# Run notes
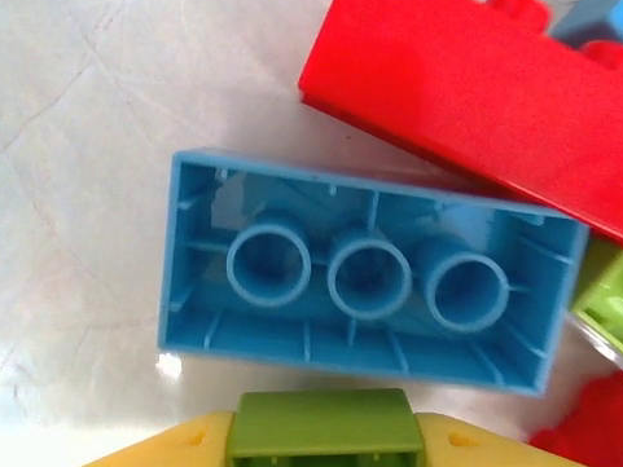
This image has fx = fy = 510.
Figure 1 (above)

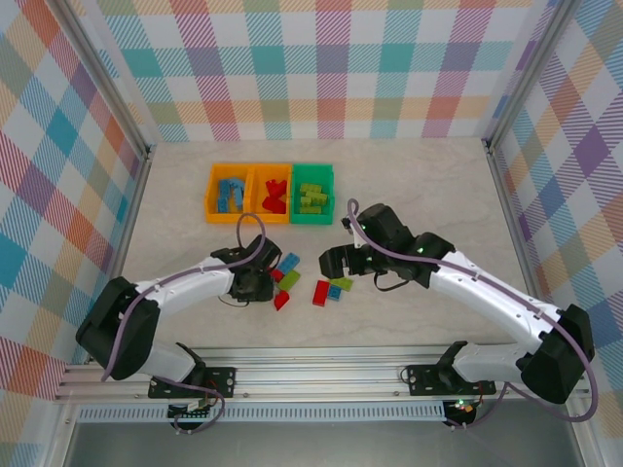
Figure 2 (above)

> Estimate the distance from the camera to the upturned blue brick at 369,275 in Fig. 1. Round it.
I'd say 9cm.
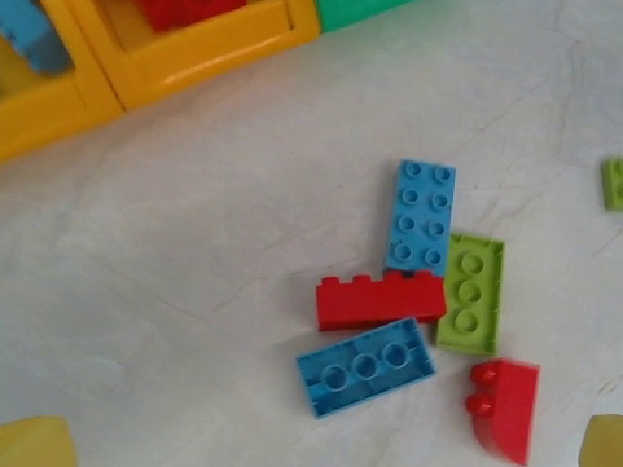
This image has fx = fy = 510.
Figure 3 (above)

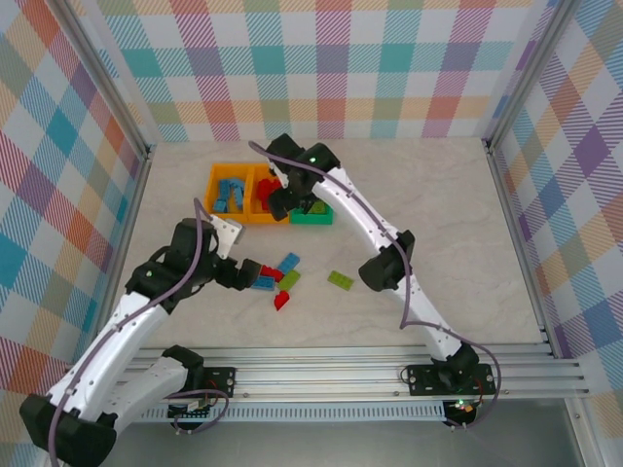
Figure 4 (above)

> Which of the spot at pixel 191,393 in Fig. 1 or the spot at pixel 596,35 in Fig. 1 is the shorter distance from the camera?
Going with the spot at pixel 596,35 in Fig. 1.
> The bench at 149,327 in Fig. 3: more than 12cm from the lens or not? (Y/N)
Y.
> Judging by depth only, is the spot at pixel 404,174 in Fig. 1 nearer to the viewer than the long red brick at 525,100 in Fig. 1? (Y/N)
N.
